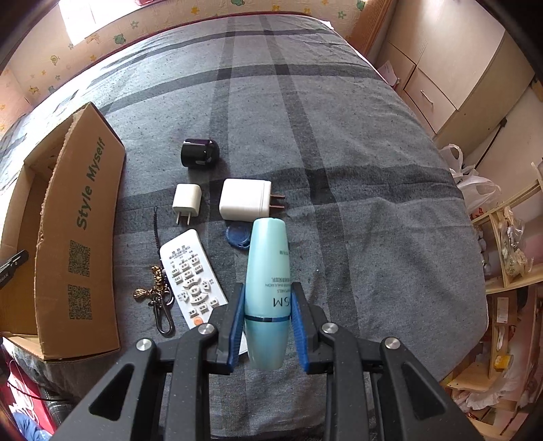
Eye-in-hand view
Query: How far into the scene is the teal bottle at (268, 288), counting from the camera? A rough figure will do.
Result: around 10 centimetres
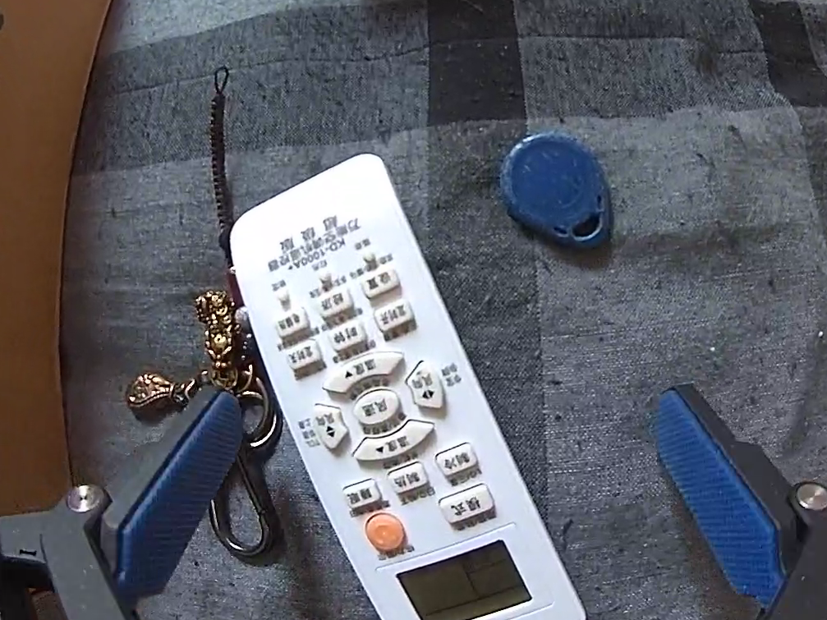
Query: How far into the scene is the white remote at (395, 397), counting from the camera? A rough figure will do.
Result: around 11 centimetres
